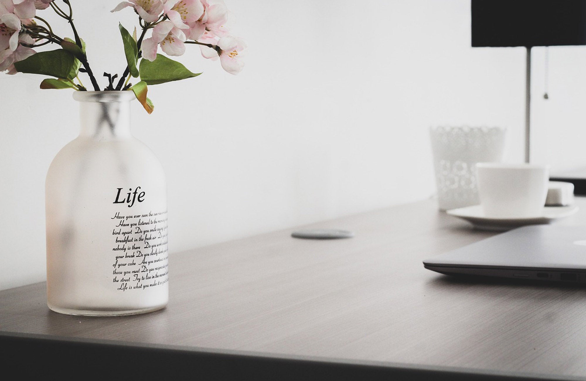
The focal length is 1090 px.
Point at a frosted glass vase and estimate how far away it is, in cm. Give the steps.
Location: (106, 216)
Endpoints: (105, 91), (106, 314)
Size in pixels = sqrt((106 - 105)^2 + (314 - 91)^2) = 223 px
Actual size: about 16.6 cm
Depth = focal length * actual size / size in pixels = 1090 * 16.6 / 223 = 81.1 cm
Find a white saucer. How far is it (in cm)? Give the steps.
Location: (510, 222)
Endpoints: (446, 212), (577, 211)
Size in pixels = sqrt((577 - 446)^2 + (212 - 211)^2) = 131 px
Actual size: about 14.2 cm
Depth = focal length * actual size / size in pixels = 1090 * 14.2 / 131 = 118.2 cm
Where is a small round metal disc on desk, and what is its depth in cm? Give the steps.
Location: (322, 234)
Endpoints: (291, 234), (353, 234)
Size in pixels = 353 - 291 = 62 px
Actual size: about 6.5 cm
Depth = focal length * actual size / size in pixels = 1090 * 6.5 / 62 = 114.3 cm
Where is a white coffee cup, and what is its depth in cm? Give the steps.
Location: (512, 189)
Endpoints: (478, 187), (546, 191)
Size in pixels = sqrt((546 - 478)^2 + (191 - 187)^2) = 68 px
Actual size: about 7.4 cm
Depth = focal length * actual size / size in pixels = 1090 * 7.4 / 68 = 118.6 cm
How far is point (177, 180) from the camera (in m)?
1.067
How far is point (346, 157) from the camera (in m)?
1.367
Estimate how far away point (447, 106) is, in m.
1.650
